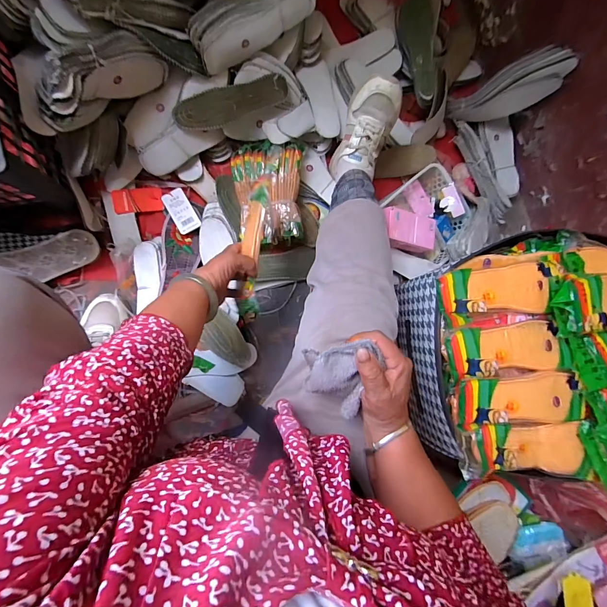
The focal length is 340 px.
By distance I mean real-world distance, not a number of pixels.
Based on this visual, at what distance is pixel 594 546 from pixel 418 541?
48.4cm

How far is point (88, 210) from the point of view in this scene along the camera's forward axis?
2.106 ft

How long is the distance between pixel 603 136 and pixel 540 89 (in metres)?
0.16

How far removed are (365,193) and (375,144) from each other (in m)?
0.11

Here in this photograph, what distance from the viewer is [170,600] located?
15.1 cm

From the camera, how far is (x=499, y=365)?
1.594 feet

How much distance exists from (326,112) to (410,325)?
477 millimetres

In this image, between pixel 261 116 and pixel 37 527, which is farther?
pixel 261 116

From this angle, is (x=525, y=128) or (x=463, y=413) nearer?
(x=463, y=413)

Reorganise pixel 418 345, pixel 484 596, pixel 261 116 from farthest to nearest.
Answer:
pixel 261 116 → pixel 418 345 → pixel 484 596

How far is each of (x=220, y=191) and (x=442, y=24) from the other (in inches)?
27.04

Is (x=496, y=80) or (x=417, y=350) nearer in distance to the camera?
(x=417, y=350)

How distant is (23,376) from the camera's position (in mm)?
307

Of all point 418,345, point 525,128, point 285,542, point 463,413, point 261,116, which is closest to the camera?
point 285,542

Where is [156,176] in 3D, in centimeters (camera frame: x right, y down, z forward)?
(-30.6, -26.5, 69.6)

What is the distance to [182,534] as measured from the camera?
0.18m

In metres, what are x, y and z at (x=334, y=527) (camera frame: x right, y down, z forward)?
(0.021, 0.150, 0.235)

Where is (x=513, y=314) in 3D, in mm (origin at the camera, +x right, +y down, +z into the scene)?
(315, 16, 520)

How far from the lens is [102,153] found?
2.002 ft

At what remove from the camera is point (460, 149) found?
81.6 cm

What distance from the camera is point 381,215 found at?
1.947 feet

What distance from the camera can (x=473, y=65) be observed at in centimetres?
83.8

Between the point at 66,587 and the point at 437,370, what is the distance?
464 millimetres
